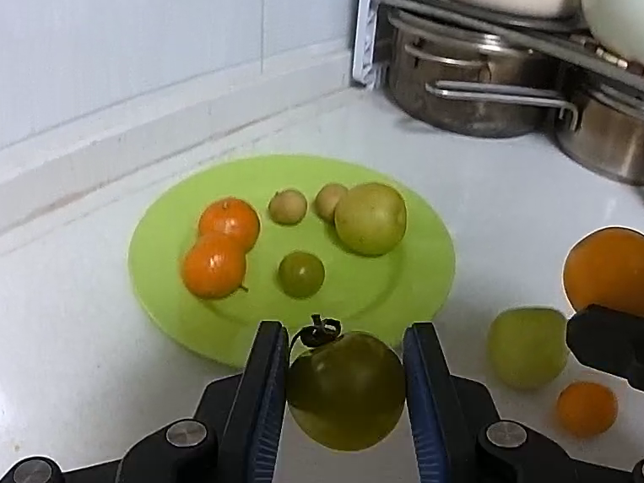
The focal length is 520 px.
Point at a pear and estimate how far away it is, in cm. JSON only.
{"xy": [370, 219], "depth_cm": 33.7}
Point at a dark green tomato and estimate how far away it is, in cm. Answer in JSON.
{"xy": [346, 393], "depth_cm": 10.4}
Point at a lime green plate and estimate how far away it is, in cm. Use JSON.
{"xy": [410, 300], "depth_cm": 31.4}
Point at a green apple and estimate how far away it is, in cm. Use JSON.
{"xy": [526, 346], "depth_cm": 25.8}
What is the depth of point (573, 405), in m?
0.243
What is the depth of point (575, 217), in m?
0.427
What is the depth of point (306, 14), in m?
0.531
